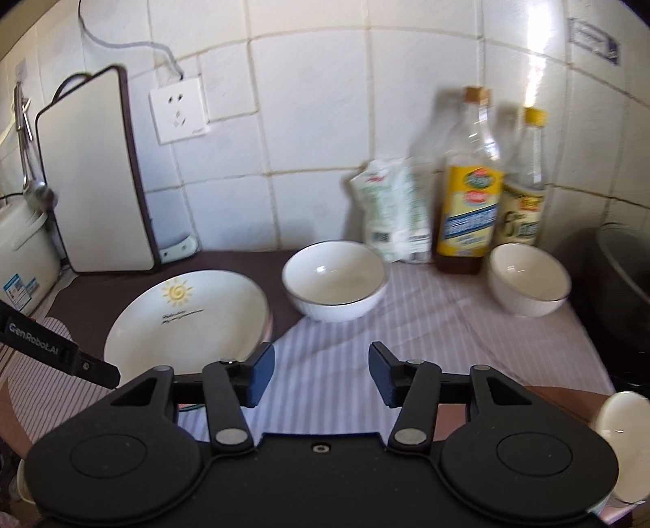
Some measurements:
Looking at this photo, what's the depth of the spot at (107, 288)?
[a] 9.7 inches
[b] 18.0 inches
[c] 33.3 inches
b
How long would a straight line from the spot at (391, 140) to the spot at (99, 343) be?
[a] 40.6 inches
[b] 20.2 inches
b
Could you estimate how far the spot at (546, 100) is from the camera?
[a] 11.0 inches
[b] 5.1 inches
a
Estimate the camera's range to the spot at (391, 140).
[a] 4.2 inches
[b] 14.6 inches
[c] 2.3 inches
[d] 7.8 inches
b
Where along the depth axis is the spot at (532, 367), counting from the camera?
[a] 4.4 inches
[b] 10.9 inches
[c] 6.9 inches
b
how far is the spot at (546, 100) from the spot at (538, 380) in real life
[a] 23.7 inches
[b] 9.4 inches
[c] 14.9 inches
c
